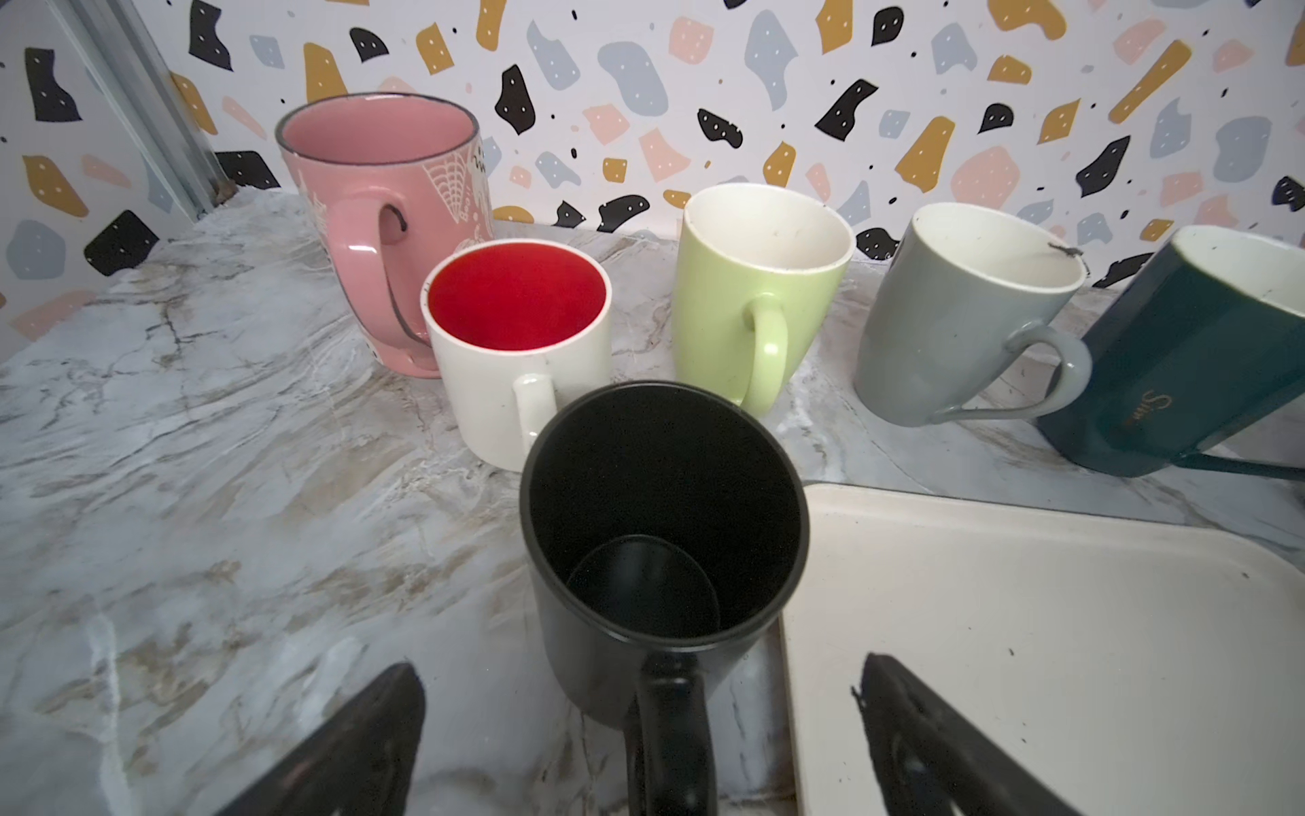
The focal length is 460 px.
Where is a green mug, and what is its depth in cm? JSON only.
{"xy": [768, 245], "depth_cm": 25.3}
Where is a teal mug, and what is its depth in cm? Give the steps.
Location: (1180, 392)
Endpoints: (1170, 463), (1175, 232)
Size in the image = sqrt((1175 - 1170)^2 + (463 - 232)^2) = 231 px
Physical size ≈ 11.2 cm
Depth = focal length * physical size / size in the image = 460 * 11.2 / 231 = 22.3 cm
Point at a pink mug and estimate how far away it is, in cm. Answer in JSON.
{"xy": [419, 216], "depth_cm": 20.5}
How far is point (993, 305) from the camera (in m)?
0.211
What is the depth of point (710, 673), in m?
0.117
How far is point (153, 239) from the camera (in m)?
0.392
